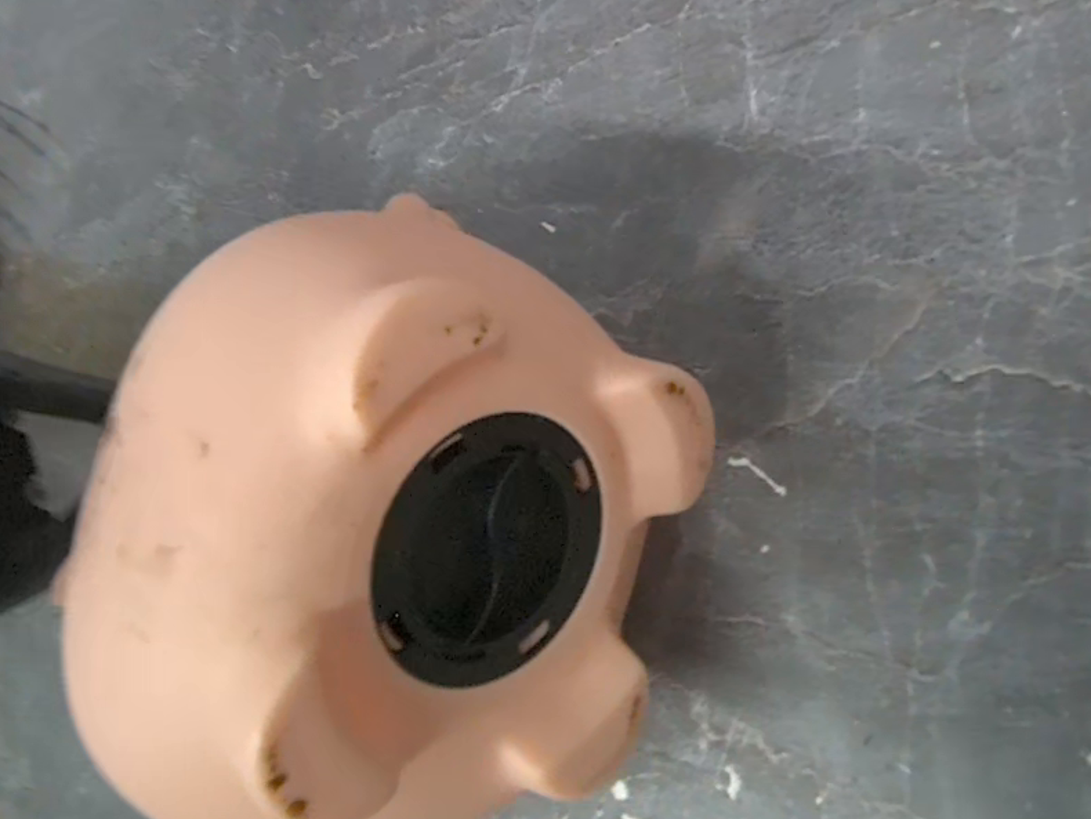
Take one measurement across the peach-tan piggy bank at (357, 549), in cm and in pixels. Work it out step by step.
Real size ≈ 9.0 cm
Endpoints: (94, 468), (619, 630)
Size in pixels = √((619 - 94)² + (630 - 468)²) = 549 px
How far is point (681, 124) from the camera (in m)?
0.230
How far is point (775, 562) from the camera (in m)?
0.191
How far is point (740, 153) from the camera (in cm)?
21.8
